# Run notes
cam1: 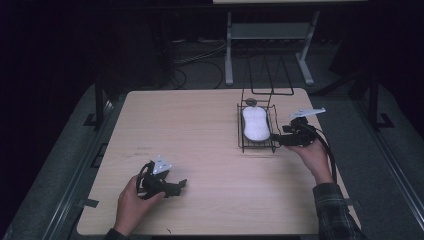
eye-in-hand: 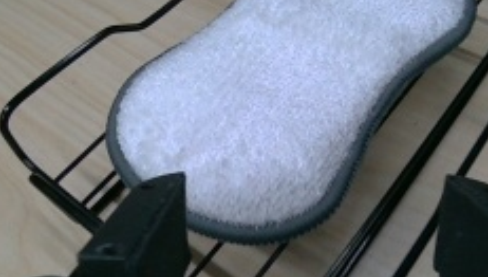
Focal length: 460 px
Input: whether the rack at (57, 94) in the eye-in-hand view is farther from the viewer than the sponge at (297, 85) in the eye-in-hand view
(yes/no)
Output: yes
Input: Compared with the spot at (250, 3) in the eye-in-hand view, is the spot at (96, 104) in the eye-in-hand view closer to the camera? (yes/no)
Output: no
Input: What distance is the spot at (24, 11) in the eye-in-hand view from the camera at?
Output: 29.9 centimeters
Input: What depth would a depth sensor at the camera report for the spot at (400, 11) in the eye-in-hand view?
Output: 18.4 centimeters
